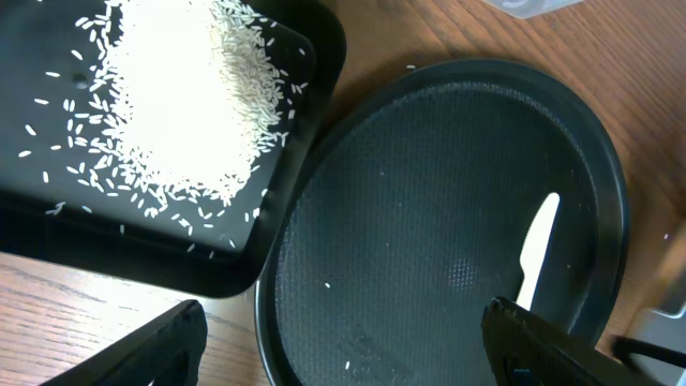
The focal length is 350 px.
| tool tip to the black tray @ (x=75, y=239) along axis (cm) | 10 |
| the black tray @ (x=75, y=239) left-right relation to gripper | left |
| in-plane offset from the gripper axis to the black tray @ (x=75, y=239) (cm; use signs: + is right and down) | -16, 4 |
